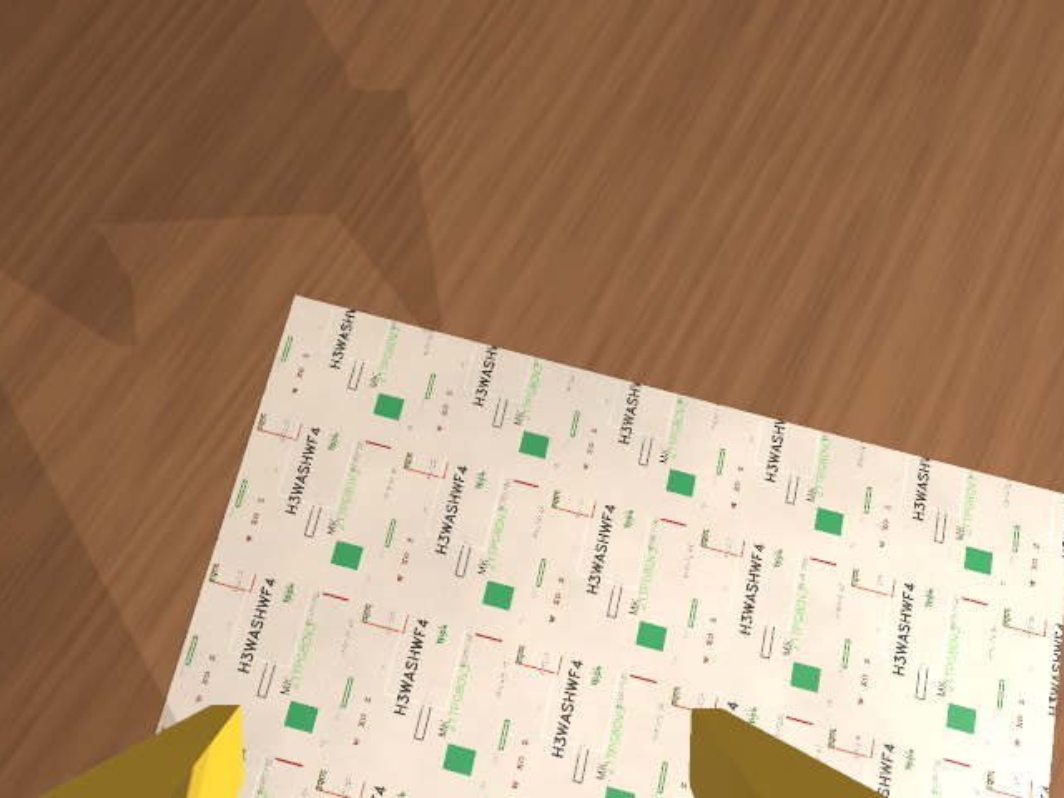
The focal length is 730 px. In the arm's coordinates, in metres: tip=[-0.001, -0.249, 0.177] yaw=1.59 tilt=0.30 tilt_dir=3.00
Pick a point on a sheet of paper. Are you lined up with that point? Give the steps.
Sheet of paper: at (604, 586)
Spot straight below the gripper: (450, 663)
Gap right in the image ≈ 0.055 m
Gap up in the image ≈ 0.026 m
Image right, in the arm's axes = (cos(yaw), sin(yaw)) = (cos(1.59), sin(1.59)) = (-0.019, 1.000)
Image up, in the arm's axes = (-sin(yaw), cos(yaw)) = (-1.000, -0.019)
Move = gap right × image right + gap up × image up = 0.055 × (-0.019, 1.000) + 0.026 × (-1.000, -0.019) = (-0.027, 0.055) m
Target = tip + move = (-0.001, -0.249) + (-0.027, 0.055) = (-0.028, -0.194) m
Distance to move = √((-0.027)² + 0.055²) = 0.061 m
Lined up (within 0.02 m)? 0.061 ≥ 0.02, so no
